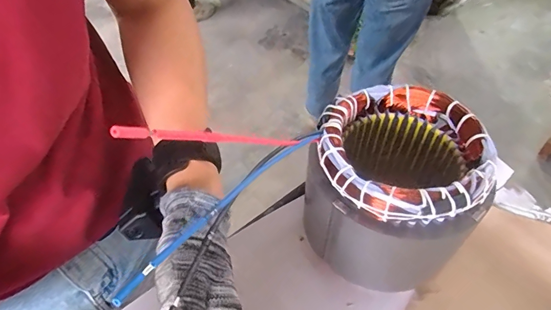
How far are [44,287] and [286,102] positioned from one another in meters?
1.503

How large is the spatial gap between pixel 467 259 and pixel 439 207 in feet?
0.571

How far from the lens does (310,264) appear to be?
41.8 centimetres

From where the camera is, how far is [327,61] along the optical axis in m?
1.300

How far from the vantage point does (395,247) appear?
1.005 feet

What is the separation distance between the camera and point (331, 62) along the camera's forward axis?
4.230ft

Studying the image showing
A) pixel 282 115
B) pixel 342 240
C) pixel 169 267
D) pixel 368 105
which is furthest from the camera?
pixel 282 115

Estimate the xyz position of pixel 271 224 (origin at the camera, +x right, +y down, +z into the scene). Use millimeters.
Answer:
(-5, 80, 439)

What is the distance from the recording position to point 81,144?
0.991 feet

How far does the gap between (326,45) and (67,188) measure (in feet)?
3.595

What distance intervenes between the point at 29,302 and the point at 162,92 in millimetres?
220

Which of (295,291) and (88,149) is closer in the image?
(88,149)

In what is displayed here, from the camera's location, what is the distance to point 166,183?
0.295m

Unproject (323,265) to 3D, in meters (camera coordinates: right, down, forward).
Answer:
(0.052, 0.119, 0.415)

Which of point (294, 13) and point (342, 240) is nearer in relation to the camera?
point (342, 240)

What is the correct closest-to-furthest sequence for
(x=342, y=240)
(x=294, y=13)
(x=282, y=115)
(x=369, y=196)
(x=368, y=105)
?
1. (x=369, y=196)
2. (x=342, y=240)
3. (x=368, y=105)
4. (x=282, y=115)
5. (x=294, y=13)

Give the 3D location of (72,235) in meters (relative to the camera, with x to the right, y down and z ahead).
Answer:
(-0.163, 0.065, 0.308)

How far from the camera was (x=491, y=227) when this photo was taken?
41.7cm

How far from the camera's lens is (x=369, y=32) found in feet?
3.594

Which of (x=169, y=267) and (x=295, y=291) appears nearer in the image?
(x=169, y=267)

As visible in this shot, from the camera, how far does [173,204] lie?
0.273 metres

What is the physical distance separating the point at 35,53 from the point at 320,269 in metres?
0.326
